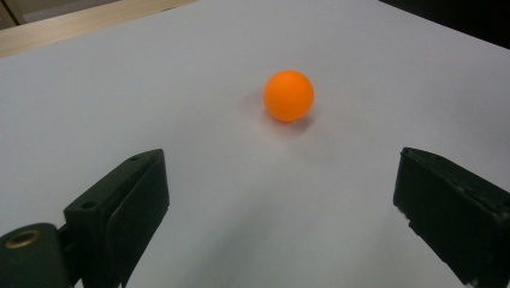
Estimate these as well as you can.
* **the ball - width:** 3.8 cm
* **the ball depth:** 19.2 cm
